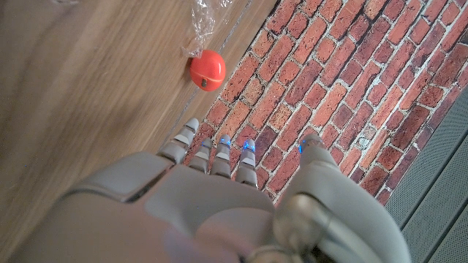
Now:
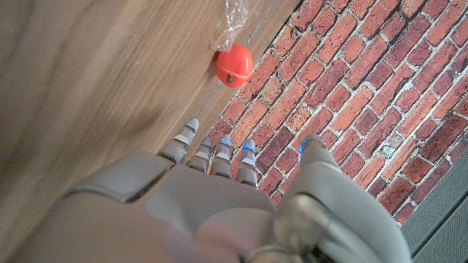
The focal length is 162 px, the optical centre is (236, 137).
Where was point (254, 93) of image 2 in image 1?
[236, 94]
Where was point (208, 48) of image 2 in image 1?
[180, 55]
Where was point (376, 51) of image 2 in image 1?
[345, 51]
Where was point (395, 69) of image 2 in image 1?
[363, 67]
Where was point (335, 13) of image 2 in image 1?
[306, 17]
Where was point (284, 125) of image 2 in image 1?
[267, 124]
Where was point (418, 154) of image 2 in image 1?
[390, 143]
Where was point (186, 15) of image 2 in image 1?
[152, 27]
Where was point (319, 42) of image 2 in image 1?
[294, 44]
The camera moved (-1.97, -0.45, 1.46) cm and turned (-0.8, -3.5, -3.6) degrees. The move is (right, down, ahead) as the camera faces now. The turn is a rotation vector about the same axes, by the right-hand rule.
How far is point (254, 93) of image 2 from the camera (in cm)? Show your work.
Same point in image 1: (236, 94)
Lens distortion: small
Without the rotation = (236, 94) rotated by (0.8, 3.5, 3.6) degrees = (249, 92)
Disparity in x = 249 − 254 = -5 px, too small to triangulate
Depth by eye ≈ 60.2 cm
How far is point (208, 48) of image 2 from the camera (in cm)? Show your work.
Same point in image 1: (180, 55)
Lens distortion: small, but non-square pixels can throw off triangulation
Depth by eye ≈ 21.0 cm
